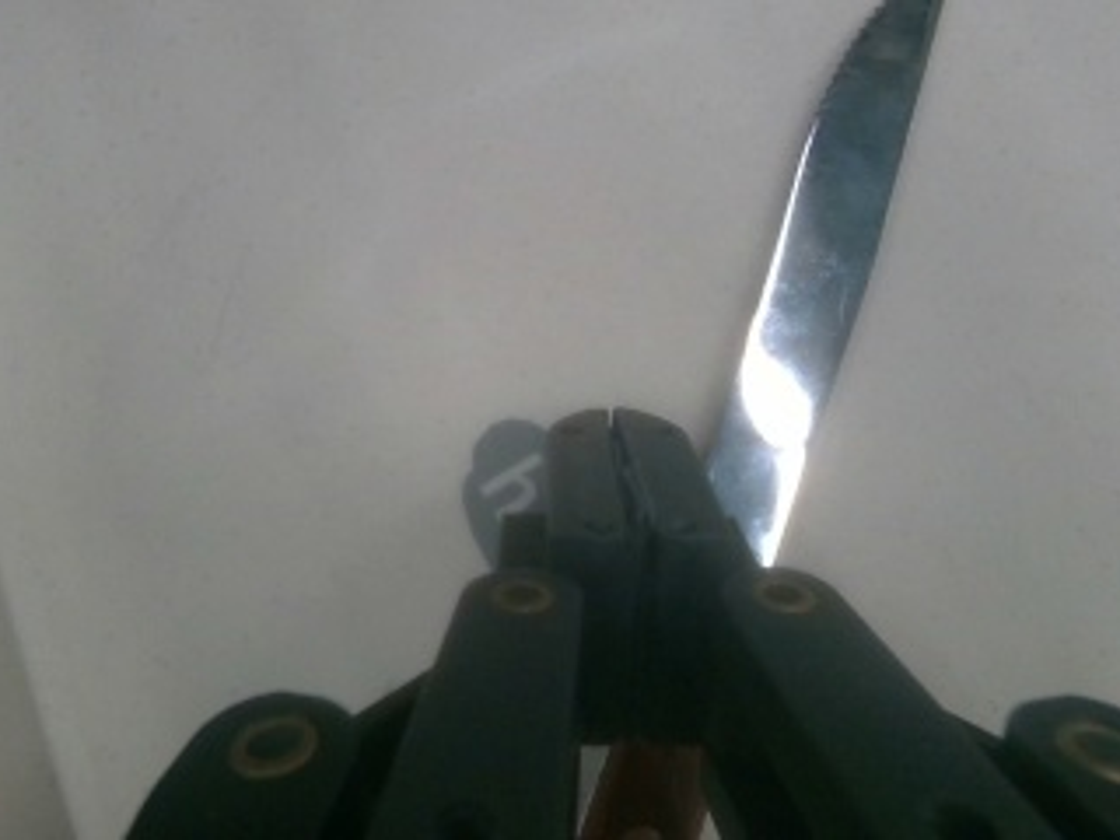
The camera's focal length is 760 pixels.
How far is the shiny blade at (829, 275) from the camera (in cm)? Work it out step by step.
Real size ~ 1.5 cm
Edge pixels: (772, 258), (866, 286)
Size in the image = sqrt((866 - 772)**2 + (286 - 258)**2) = 98 px
Distance = focal length * real size / size in the image = 760 * 1.5 / 98 = 11.6 cm
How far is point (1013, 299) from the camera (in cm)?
12.0
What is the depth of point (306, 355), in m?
0.119
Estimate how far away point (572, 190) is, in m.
0.124
